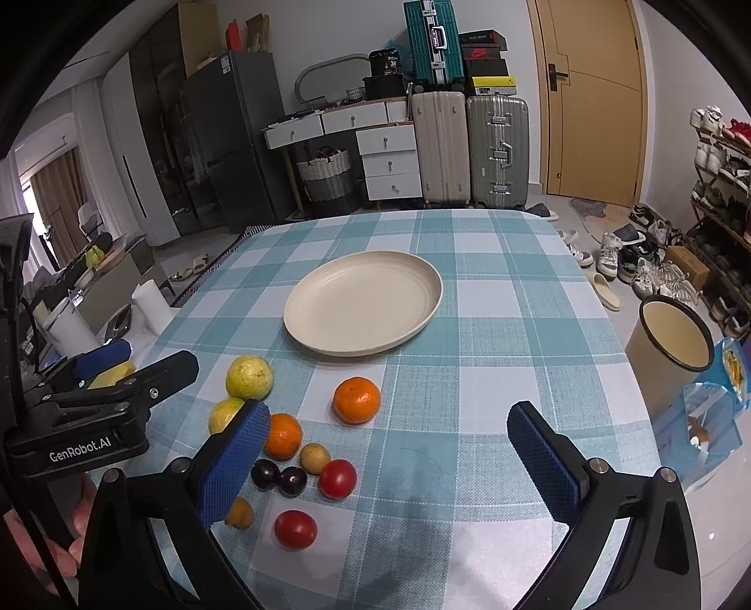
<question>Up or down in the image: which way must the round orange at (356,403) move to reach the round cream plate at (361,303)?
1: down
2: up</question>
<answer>2</answer>
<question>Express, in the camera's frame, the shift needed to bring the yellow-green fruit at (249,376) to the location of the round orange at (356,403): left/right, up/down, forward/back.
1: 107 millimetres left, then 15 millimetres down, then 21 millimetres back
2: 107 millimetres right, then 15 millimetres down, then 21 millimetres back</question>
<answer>2</answer>
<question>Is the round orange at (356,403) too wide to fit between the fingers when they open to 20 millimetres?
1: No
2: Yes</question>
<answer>2</answer>
